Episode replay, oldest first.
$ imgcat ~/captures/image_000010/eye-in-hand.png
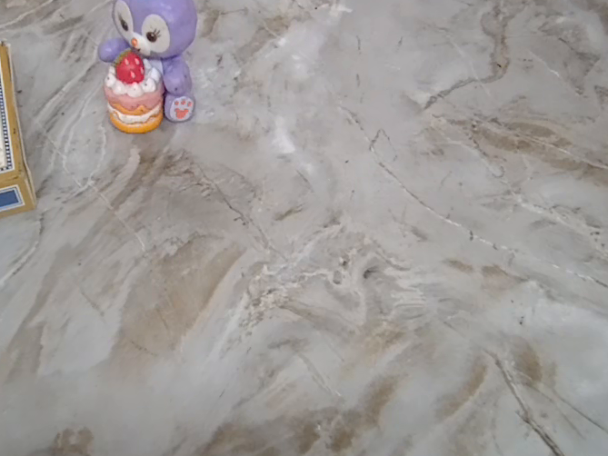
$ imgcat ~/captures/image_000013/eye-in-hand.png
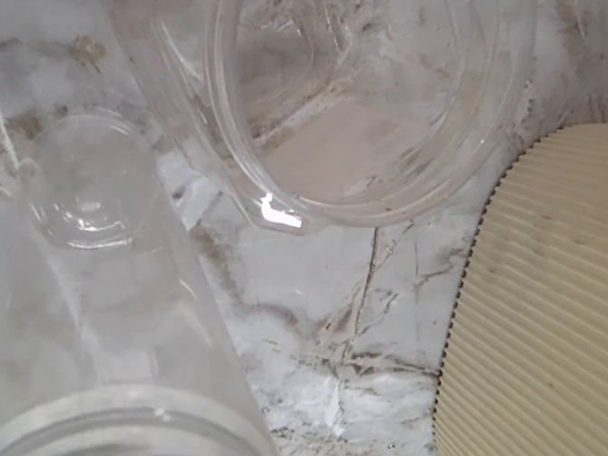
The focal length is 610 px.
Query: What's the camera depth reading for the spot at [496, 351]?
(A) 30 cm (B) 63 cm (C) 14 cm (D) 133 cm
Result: A
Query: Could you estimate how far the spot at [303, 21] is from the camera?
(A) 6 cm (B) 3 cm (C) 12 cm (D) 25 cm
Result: D
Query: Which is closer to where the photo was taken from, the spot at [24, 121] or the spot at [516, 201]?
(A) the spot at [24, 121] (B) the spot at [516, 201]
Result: A
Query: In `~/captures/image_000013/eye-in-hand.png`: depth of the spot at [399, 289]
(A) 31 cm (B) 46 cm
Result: A
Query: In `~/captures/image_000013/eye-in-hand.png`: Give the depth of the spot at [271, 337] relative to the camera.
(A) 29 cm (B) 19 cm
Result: A
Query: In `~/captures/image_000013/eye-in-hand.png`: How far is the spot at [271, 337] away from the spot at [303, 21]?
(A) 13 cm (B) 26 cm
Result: A
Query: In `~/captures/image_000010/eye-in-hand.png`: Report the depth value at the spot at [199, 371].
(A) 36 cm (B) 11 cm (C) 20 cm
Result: C
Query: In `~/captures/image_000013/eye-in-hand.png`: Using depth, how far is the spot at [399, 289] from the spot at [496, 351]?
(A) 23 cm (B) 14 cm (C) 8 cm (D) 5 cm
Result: D
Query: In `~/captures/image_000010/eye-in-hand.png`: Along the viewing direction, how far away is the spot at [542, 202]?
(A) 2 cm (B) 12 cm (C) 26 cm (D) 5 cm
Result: C
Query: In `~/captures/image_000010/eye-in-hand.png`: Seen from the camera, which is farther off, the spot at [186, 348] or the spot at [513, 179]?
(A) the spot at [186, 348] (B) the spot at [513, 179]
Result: B
